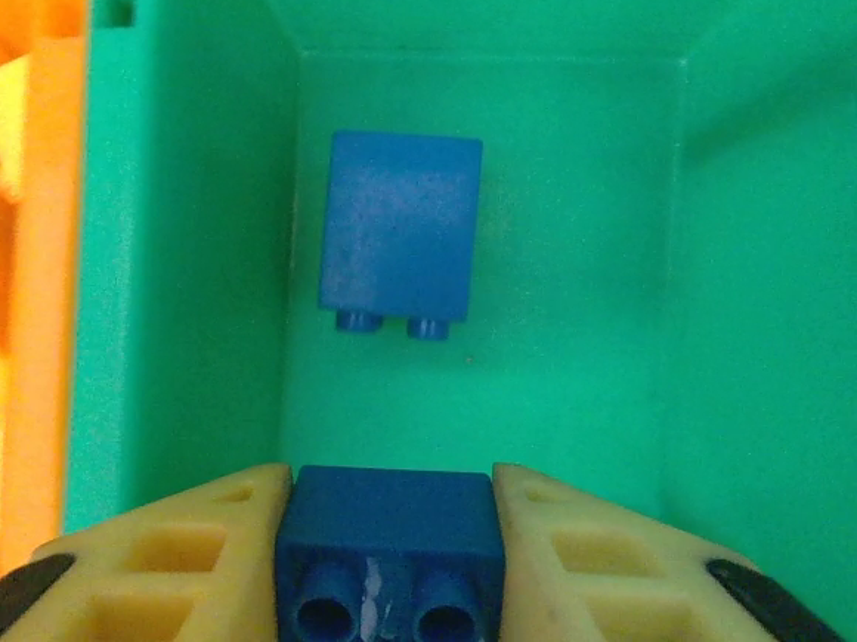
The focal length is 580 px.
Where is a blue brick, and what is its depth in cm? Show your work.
Position in the image: (387, 548)
Edges: (275, 554), (503, 554)
Size in pixels = 503 − 275 = 228 px
Real size ≈ 2.9 cm
Depth = focal length × real size / size in pixels = 580 × 2.9 / 228 = 7.4 cm
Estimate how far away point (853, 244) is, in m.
0.083
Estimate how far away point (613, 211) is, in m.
0.148
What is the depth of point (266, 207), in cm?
13.4
